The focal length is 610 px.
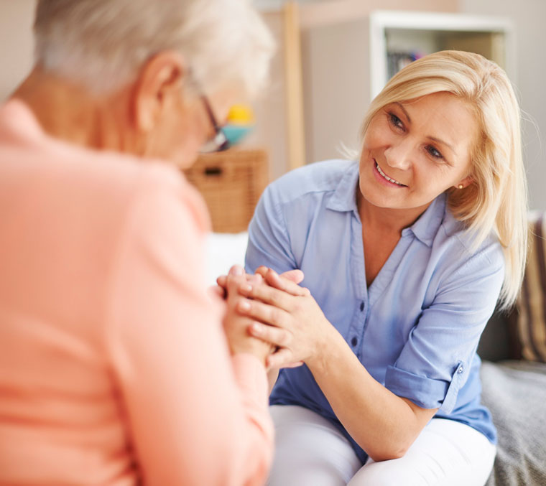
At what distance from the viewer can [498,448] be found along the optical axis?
1.54 meters

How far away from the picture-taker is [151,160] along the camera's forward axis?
763 mm

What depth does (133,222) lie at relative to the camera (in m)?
0.58

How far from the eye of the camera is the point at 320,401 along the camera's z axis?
1.44 meters

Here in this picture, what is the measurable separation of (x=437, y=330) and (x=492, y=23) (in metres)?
2.99

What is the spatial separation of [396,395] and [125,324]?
81cm

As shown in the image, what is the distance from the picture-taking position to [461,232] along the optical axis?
1354mm

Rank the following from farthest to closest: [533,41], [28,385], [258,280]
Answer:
[533,41] → [258,280] → [28,385]

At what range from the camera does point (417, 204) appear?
134 centimetres

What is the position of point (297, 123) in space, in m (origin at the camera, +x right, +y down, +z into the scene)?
(0.16, -0.79, 4.03)

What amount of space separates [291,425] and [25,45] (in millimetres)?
2661

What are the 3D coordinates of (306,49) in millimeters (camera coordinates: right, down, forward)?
(227, -1318, 4176)

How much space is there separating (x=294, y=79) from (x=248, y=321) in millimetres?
3148

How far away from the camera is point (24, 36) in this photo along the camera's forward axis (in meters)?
3.16

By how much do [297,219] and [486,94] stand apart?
0.49 m

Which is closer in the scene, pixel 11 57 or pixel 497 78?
pixel 497 78

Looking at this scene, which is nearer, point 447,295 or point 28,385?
point 28,385

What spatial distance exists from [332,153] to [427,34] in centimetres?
94

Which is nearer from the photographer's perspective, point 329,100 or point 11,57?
point 11,57

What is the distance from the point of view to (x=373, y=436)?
121 centimetres

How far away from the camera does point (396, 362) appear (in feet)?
4.28

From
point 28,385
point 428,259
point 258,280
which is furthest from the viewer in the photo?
point 428,259

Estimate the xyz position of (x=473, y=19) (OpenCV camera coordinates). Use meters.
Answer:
(1.20, -1.33, 3.67)
